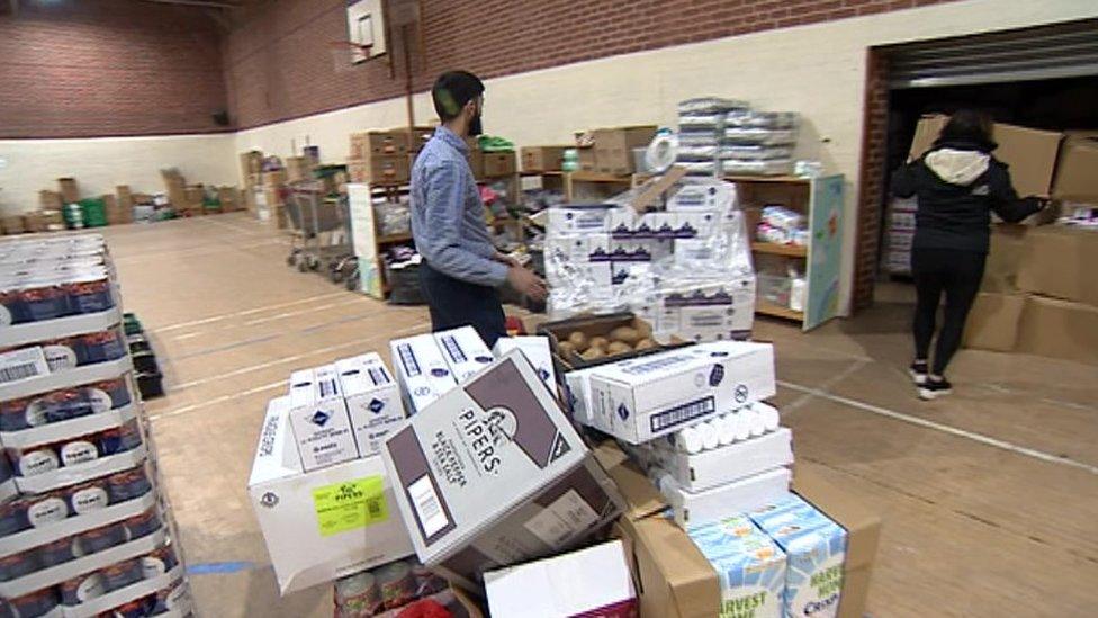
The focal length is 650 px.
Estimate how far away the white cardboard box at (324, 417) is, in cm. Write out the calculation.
Edges: (307, 369), (331, 466)
Actual size ≈ 23.2 cm
Size in the image = √((331 - 307)² + (466 - 369)²) = 100 px
Depth = focal length × actual size / size in the image = 650 × 23.2 / 100 = 150.8 cm
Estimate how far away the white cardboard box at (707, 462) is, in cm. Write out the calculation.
Edges: (641, 455), (792, 434)
Actual size ≈ 37.1 cm
Size in the image = √((792 - 641)² + (455 - 434)²) = 152 px
Depth = focal length × actual size / size in the image = 650 × 37.1 / 152 = 158.7 cm
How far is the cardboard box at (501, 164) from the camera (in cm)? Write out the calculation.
Edges: (481, 163), (517, 163)
Actual size ≈ 36.8 cm
Size in the image = 517 - 481 = 36 px
Depth = focal length × actual size / size in the image = 650 × 36.8 / 36 = 664.4 cm
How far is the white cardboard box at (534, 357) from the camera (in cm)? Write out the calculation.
Edges: (492, 350), (561, 394)
Actual size ≈ 22.0 cm
Size in the image = √((561 - 492)² + (394 - 350)²) = 82 px
Depth = focal length × actual size / size in the image = 650 × 22.0 / 82 = 174.4 cm
